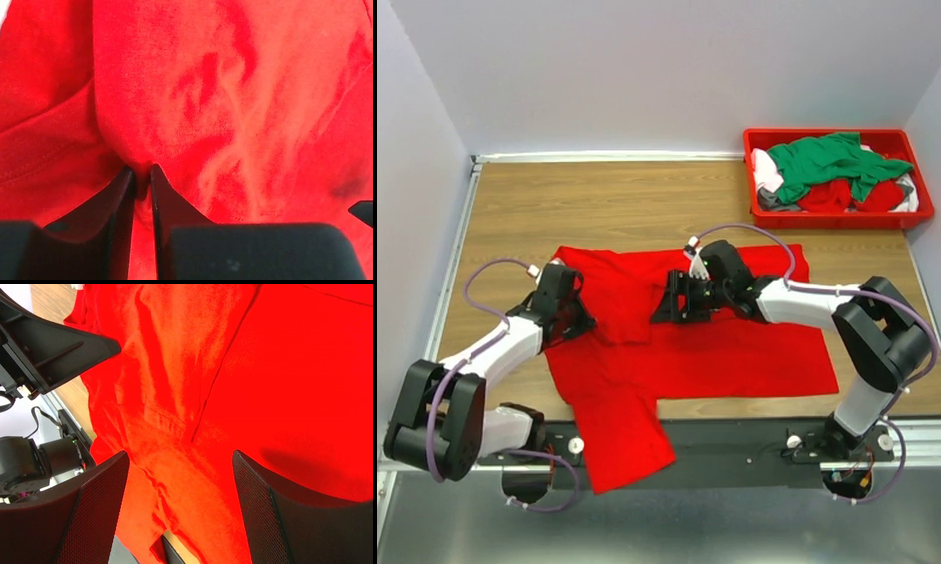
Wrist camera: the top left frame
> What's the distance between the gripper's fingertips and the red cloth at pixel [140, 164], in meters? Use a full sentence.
Measured at the fingertips, my distance to the red cloth at pixel [140, 164] is 0.005 meters.
